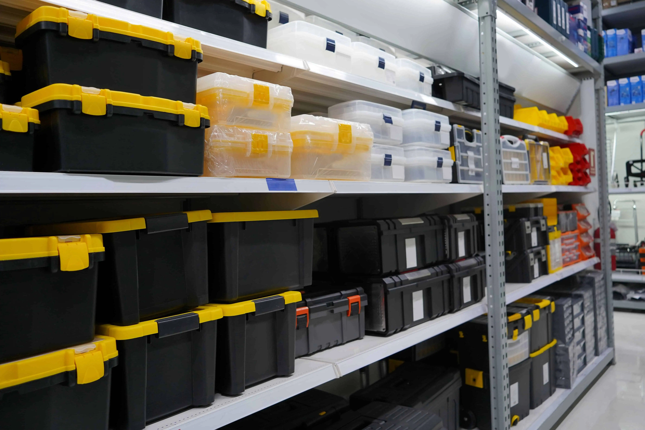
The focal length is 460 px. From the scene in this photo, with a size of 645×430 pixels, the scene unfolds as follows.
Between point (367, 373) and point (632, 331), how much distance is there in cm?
348

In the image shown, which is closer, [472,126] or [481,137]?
[481,137]

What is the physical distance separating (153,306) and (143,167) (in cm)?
33

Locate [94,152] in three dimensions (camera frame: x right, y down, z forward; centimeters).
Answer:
(-47, -13, 95)

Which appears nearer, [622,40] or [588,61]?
[588,61]

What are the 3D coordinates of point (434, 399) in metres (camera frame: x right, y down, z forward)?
(0.51, 0.84, 2.10)

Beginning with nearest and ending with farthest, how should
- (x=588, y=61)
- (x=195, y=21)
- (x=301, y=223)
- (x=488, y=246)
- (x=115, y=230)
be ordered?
(x=115, y=230) → (x=195, y=21) → (x=301, y=223) → (x=488, y=246) → (x=588, y=61)

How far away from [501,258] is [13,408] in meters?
2.06

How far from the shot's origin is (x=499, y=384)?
225 centimetres

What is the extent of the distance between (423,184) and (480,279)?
76cm

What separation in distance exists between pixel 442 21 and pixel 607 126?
4962mm

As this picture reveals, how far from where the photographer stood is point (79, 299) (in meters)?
0.92

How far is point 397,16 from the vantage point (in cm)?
224

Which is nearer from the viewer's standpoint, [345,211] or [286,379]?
[286,379]

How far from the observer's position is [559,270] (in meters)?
3.27

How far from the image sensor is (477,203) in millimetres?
3391

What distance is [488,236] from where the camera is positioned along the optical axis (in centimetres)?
227

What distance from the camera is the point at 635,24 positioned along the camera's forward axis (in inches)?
229

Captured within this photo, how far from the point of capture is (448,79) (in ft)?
7.45

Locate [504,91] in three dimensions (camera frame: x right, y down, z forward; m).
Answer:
(1.11, -0.75, 2.82)

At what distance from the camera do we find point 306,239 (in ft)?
5.01

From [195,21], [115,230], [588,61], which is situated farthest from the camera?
[588,61]

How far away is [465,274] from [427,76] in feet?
3.22
